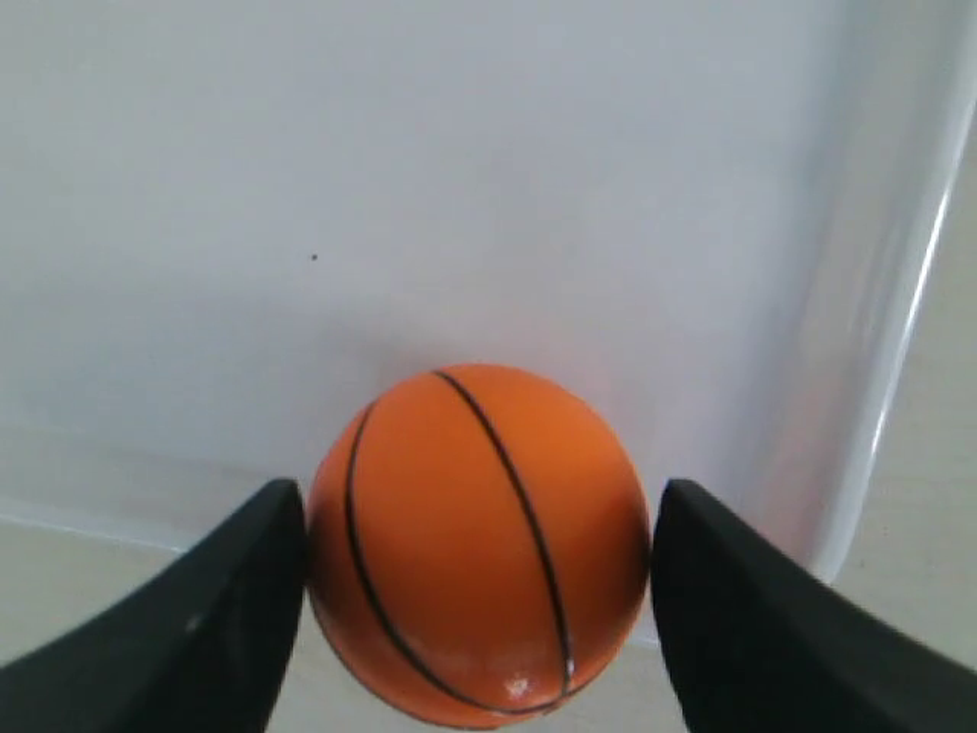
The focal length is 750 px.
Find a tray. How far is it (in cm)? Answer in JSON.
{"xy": [277, 209], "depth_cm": 15.4}
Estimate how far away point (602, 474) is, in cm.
11.1
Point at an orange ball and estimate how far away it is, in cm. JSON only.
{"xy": [480, 518], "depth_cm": 10.4}
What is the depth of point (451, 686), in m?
0.10
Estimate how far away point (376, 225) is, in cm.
15.3
